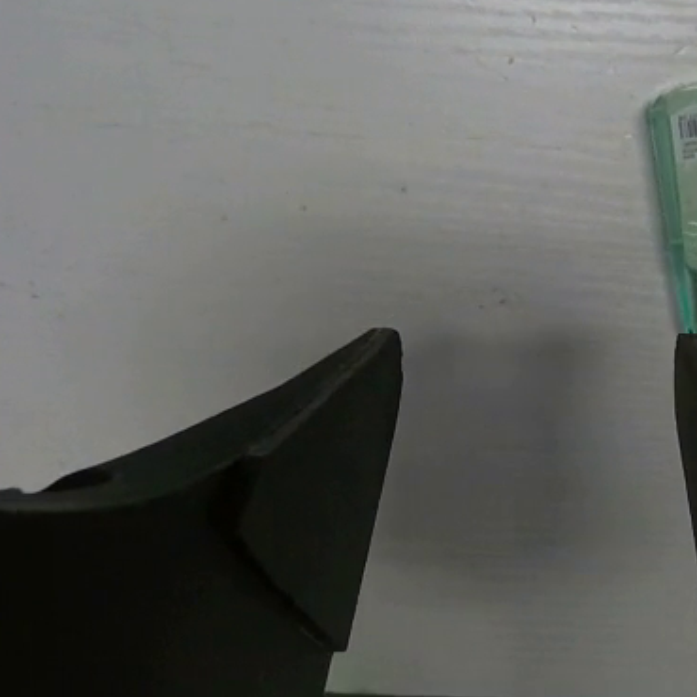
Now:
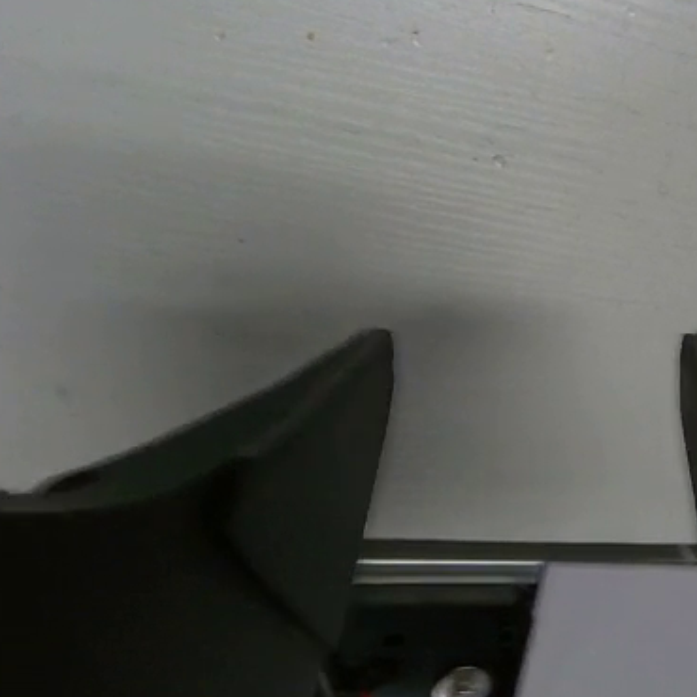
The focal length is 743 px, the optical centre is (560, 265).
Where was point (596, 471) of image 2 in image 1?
[664, 626]
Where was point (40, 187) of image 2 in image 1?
[90, 373]
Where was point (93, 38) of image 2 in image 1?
[118, 238]
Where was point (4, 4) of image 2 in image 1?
[47, 220]
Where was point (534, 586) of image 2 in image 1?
out of view
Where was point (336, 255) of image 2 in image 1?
hidden
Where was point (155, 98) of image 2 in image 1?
[174, 284]
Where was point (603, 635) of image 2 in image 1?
out of view
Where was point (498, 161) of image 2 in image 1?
[505, 305]
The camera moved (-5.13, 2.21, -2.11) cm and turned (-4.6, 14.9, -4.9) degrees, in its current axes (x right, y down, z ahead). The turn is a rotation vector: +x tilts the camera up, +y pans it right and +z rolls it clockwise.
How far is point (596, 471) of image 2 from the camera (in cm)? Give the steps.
In image 1: (664, 626)
Lens distortion: small
Without the rotation = (664, 626) rotated by (4.6, -14.9, 4.9) degrees = (442, 555)
Parallax in x = 442 - 596 = -154 px
Pixels from centre = 442 - 560 = -118 px
Depth = (focal length * move right - pixels from centre * move ahead) / parallax = (743 * (-5.13) - (-118) * (-2.11)) / (-154) = (-3811.59 - 248.98) / (-154) = -4060.57 / (-154) = 26.4 cm
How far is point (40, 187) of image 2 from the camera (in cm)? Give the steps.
In image 1: (90, 373)
Lens distortion: too large to triangulate
Depth ≈ 19.2 cm
